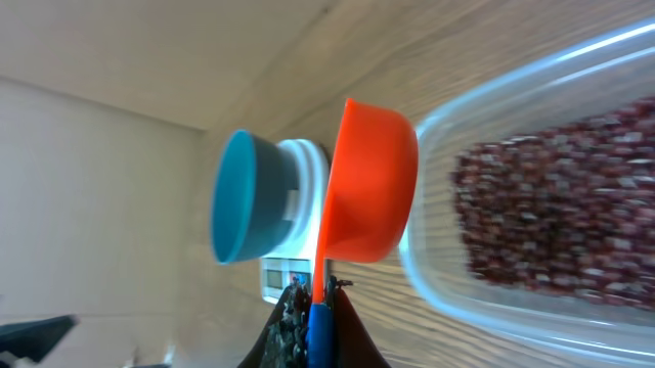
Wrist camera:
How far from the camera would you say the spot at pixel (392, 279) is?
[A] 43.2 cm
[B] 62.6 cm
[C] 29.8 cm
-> [C] 29.8 cm
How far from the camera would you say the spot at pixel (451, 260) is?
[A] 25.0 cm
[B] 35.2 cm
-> [A] 25.0 cm
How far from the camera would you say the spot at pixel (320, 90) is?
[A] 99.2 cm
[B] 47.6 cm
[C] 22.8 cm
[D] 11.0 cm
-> [B] 47.6 cm
